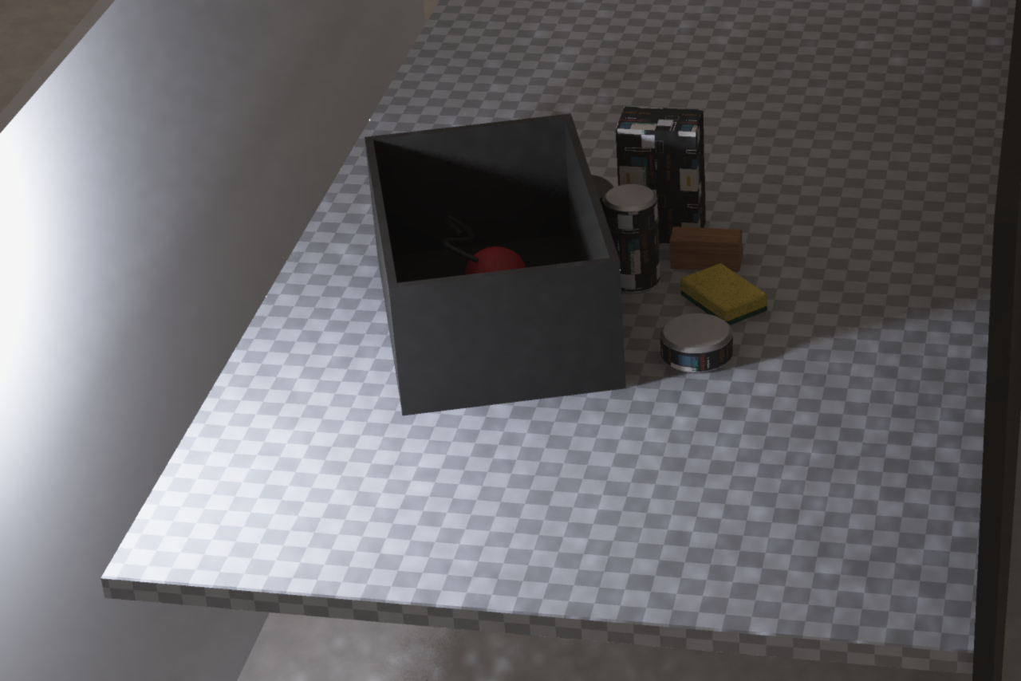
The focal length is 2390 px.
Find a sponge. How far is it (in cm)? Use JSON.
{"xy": [723, 294], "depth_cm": 288.1}
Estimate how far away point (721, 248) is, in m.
2.96
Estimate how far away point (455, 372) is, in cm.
272.4
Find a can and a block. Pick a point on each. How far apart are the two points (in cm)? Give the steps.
Can: at (696, 343), depth ≈ 277.1 cm
Block: at (705, 248), depth ≈ 296.3 cm
Difference in the image plane ≈ 12.0 cm
Depth difference = 296.3 - 277.1 = 19.2 cm
Total distance = √(difference in the image plane² + depth difference²) = √(12.0² + 19.2²) = 22.6 cm
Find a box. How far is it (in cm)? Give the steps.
Pixel: (665, 162)
Opposite edges: (659, 107), (662, 242)
Span in pixels = √((662 - 659)² + (242 - 107)²) = 135 px
Physical span ≈ 17.2 cm
Depth = focal length × physical span / span in pixels = 2390 × 17.2 / 135 = 304.5 cm
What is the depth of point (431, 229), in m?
3.05
